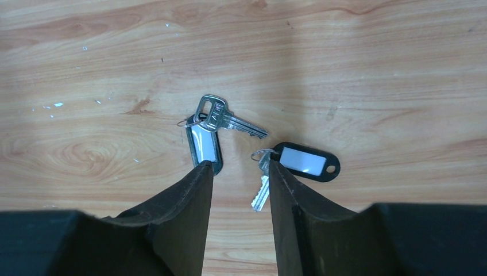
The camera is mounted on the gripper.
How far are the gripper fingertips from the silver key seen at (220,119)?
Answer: 4.0 cm.
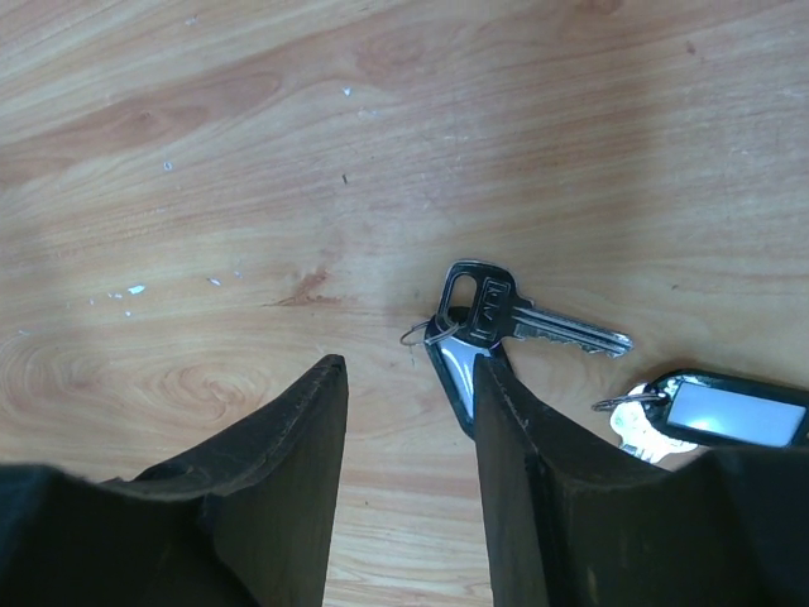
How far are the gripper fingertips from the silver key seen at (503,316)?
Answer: 3.5 cm.
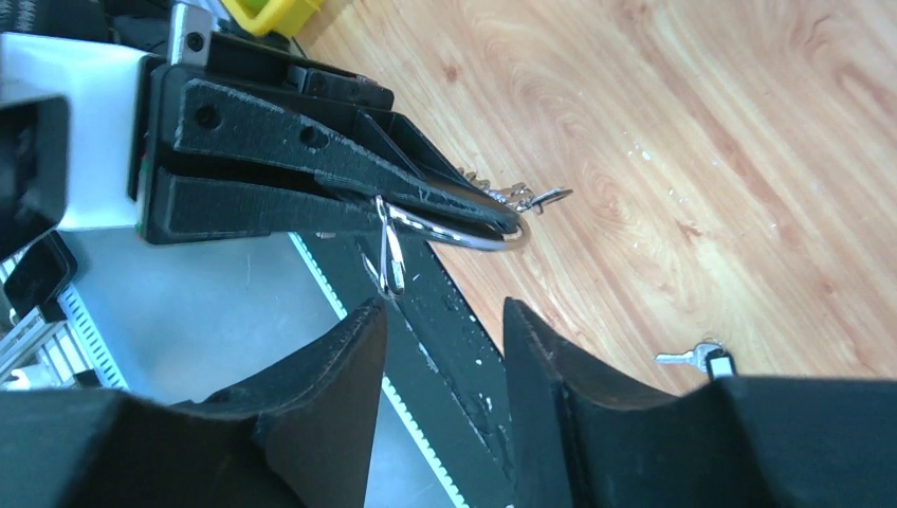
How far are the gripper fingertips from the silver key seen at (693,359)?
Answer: 33.9 cm.
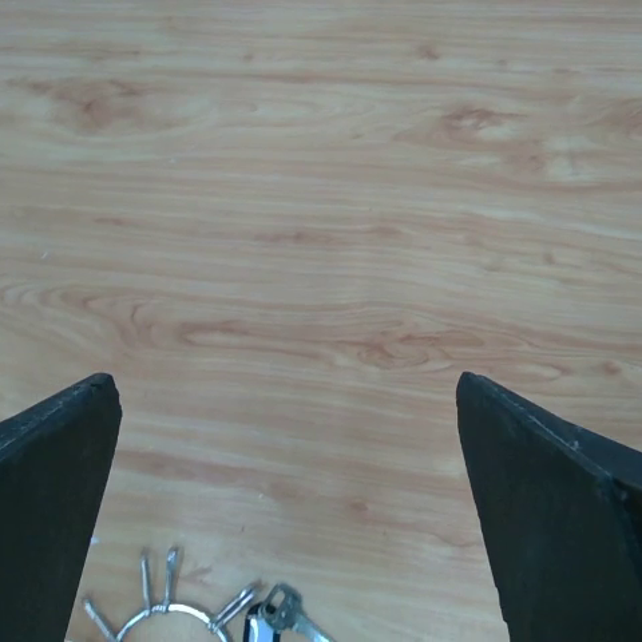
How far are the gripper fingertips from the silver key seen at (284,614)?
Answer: 25.4 cm.
